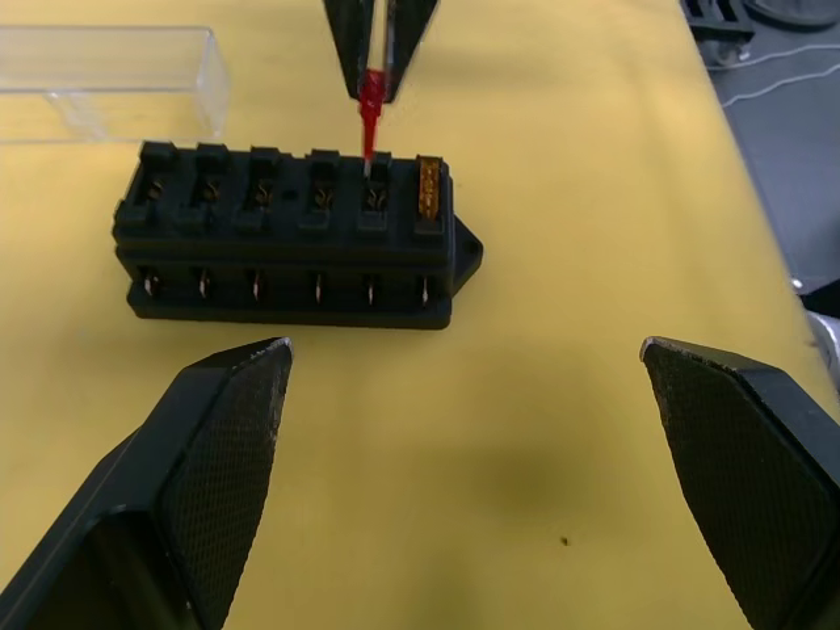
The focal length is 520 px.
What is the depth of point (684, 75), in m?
0.230
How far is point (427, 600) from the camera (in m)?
0.117
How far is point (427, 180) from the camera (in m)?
0.140
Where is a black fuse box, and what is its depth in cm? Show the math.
Pixel: (257, 235)
Edges: (113, 228), (480, 243)
Apparent size = √((480 − 113)² + (243 − 228)²) = 367 px
True size ≈ 10.2 cm
Distance from the camera = focal length × true size / apparent size = 520 × 10.2 / 367 = 14.5 cm
